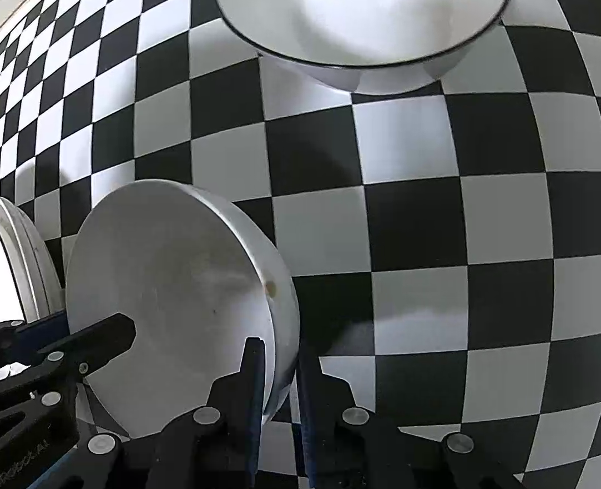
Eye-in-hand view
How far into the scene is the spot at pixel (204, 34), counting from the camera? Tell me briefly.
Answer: Depth: 17.4 centimeters.
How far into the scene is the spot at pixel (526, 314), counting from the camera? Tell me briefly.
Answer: Depth: 13.1 centimeters.
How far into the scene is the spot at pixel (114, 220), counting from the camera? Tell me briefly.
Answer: Depth: 12.9 centimeters.
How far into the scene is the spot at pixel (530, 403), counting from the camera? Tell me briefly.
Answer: Depth: 12.9 centimeters.
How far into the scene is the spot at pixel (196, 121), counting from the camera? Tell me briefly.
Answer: Depth: 17.6 centimeters.
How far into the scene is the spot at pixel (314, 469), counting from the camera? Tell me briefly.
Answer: Depth: 6.1 centimeters.
